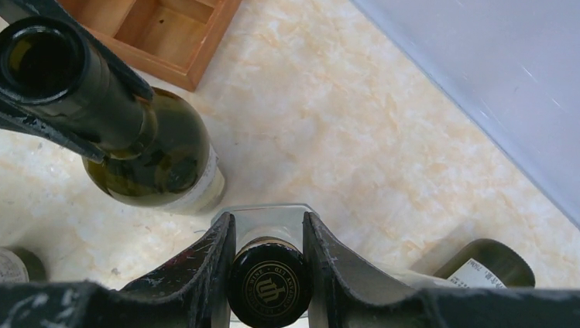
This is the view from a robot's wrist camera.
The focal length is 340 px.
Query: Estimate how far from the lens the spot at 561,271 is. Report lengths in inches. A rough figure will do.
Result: 16
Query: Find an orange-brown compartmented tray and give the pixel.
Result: 158,23
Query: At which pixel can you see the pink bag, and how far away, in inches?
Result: No pink bag visible.
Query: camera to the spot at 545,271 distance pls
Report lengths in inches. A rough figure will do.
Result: 16
